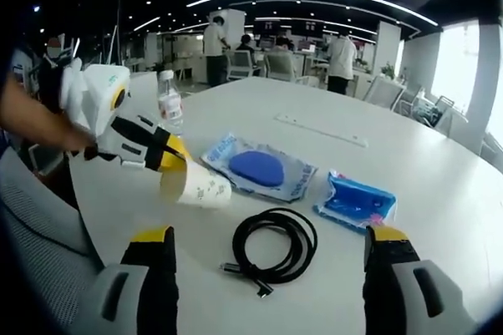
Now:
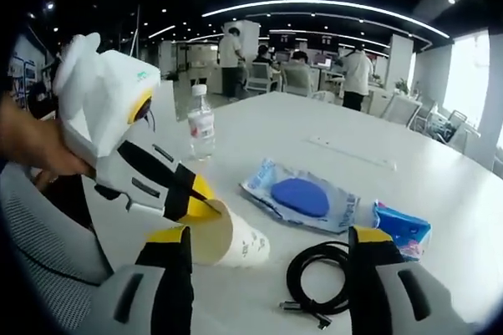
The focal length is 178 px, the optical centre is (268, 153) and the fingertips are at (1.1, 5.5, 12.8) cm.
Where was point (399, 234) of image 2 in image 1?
[360, 206]
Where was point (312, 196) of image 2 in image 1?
[267, 167]
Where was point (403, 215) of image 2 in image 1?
[364, 187]
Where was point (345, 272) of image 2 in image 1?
[292, 241]
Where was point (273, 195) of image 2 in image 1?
[230, 167]
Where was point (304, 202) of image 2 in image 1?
[259, 172]
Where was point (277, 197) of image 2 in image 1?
[234, 168]
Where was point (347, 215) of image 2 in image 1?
[300, 184]
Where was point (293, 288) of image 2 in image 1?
[237, 251]
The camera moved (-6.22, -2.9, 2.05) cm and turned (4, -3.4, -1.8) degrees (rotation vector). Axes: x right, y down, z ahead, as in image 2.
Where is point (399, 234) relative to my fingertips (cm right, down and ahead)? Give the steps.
Same point in image 1: (360, 206)
Lens distortion: too large to triangulate
Depth ≈ 21.7 cm
Right of the camera ≈ 22.4 cm
Down from the camera ≈ 13.9 cm
From the fingertips = (right, down, depth) − fingertips = (22.4, 13.9, 21.7) − (1.1, 5.5, 12.8) = (21.3, 8.4, 8.9) cm
Between the fingers? no
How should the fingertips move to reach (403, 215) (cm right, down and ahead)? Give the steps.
Same point in image 1: (364, 187)
Lens distortion: too large to triangulate
Depth ≈ 22.4 cm
Right of the camera ≈ 23.0 cm
Down from the camera ≈ 10.7 cm
From the fingertips = (right, down, depth) − fingertips = (23.0, 10.7, 22.4) − (1.1, 5.5, 12.8) = (21.9, 5.2, 9.6) cm
Between the fingers? no
